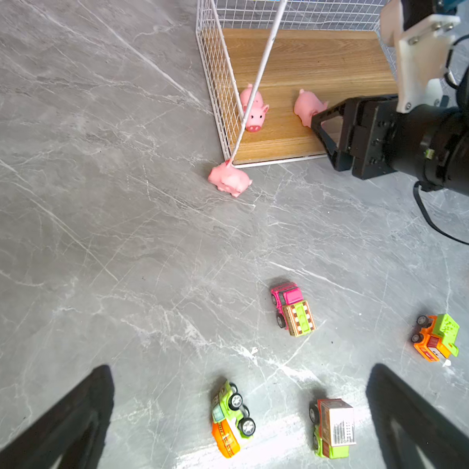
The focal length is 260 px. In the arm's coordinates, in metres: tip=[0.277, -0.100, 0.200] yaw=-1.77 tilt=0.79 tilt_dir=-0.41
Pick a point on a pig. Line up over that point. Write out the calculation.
Pig: pixel (308, 104)
Spot straight below the gripper: (200, 340)
Error right in the picture ≈ 0.119 m
Error up in the picture ≈ 0.259 m
Picture right, in the arm's axes = (cos(yaw), sin(yaw)) = (cos(-1.77), sin(-1.77)) = (-0.198, -0.980)
Picture up, in the arm's axes = (-sin(yaw), cos(yaw)) = (0.980, -0.198)
Move = error right × picture right + error up × picture up = 0.119 × (-0.198, -0.980) + 0.259 × (0.980, -0.198) = (0.230, -0.168) m
Target = tip + move = (0.277, -0.100) + (0.230, -0.168) = (0.507, -0.268) m
Distance to move = √(0.230² + (-0.168)²) = 0.285 m
Lined up before the move (within 0.02 m)? 0.285 ≥ 0.02, so no
